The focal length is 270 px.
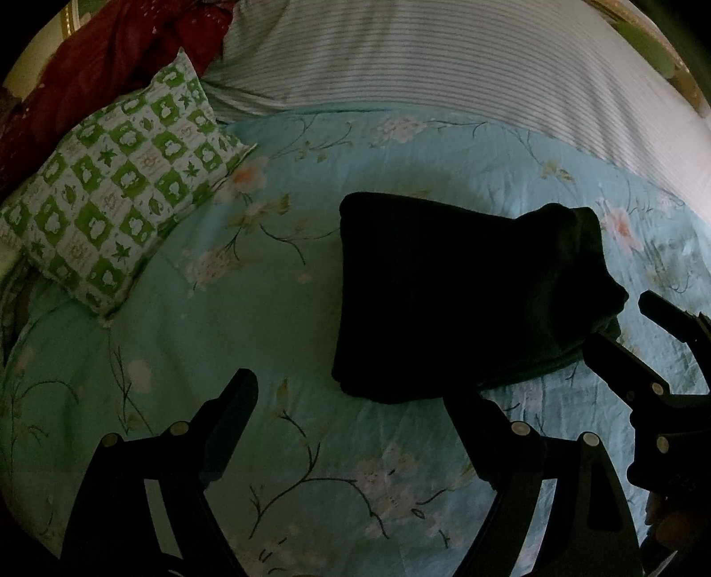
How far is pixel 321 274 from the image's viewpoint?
25.4 cm

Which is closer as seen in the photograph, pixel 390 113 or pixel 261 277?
pixel 261 277

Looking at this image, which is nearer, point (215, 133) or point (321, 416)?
point (321, 416)

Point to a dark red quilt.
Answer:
(101, 57)

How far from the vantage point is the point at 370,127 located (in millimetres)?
368

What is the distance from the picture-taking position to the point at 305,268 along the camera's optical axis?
0.26 metres

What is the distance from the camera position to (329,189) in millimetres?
315

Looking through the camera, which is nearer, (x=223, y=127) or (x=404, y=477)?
(x=404, y=477)

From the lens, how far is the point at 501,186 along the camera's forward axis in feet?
0.97

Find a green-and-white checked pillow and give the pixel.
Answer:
[120, 195]

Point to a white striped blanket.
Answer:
(444, 57)

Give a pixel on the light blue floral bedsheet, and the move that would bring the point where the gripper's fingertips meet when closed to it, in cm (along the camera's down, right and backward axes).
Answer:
(222, 354), offset (1.7, -11.2, -8.7)

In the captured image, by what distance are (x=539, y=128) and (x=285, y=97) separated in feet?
1.48

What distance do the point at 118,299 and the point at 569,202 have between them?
0.59 meters

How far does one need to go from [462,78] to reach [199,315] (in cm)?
50.5

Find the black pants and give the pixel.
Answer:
[462, 294]

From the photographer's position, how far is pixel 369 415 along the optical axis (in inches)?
7.35

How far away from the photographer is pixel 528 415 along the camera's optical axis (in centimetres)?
17.4

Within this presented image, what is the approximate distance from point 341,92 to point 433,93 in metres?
0.16

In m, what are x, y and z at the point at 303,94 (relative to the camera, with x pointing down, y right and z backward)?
(-0.360, -0.084, -0.385)

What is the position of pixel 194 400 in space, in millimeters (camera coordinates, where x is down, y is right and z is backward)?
(89, -132, -193)

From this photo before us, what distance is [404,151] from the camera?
1.101ft
